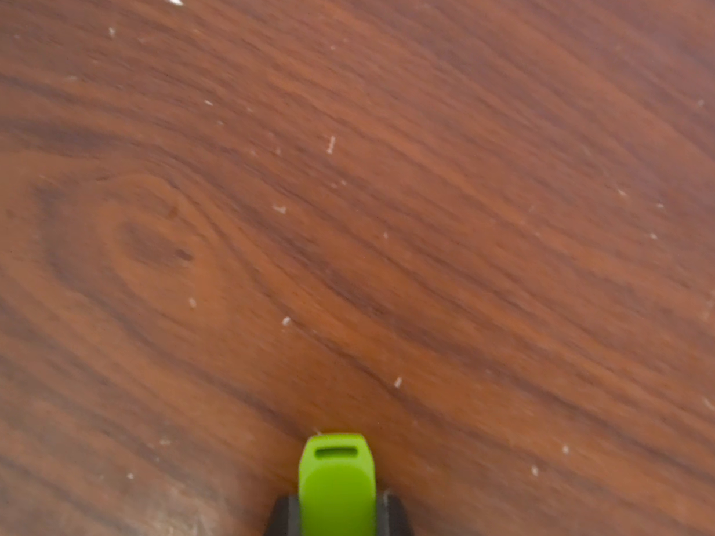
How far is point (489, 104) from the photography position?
0.366ft

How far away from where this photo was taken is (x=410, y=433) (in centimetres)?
10.0

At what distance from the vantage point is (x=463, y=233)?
0.107 meters

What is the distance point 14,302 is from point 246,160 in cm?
6.5

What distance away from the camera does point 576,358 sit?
4.22 inches

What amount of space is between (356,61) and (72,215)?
83mm

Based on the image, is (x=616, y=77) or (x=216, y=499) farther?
(x=616, y=77)

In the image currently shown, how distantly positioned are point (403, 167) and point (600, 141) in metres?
0.057

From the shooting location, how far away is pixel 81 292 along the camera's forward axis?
0.094 meters

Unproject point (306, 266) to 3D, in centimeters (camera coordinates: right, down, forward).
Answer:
(-1.3, 0.0, 10.1)

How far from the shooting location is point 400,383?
0.101 meters

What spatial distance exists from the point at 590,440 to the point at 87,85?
6.20 inches

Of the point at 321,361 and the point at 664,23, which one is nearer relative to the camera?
the point at 321,361

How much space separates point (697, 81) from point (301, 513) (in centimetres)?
15.5

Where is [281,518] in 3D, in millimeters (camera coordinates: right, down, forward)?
(-16, 50, 82)

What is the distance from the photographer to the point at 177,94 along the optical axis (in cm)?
10.1

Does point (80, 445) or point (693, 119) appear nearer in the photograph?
point (80, 445)

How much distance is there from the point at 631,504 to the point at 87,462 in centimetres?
14.0

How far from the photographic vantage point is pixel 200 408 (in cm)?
9.4

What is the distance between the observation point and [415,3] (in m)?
0.112

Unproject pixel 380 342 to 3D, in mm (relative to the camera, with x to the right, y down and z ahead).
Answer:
(6, 18, 102)
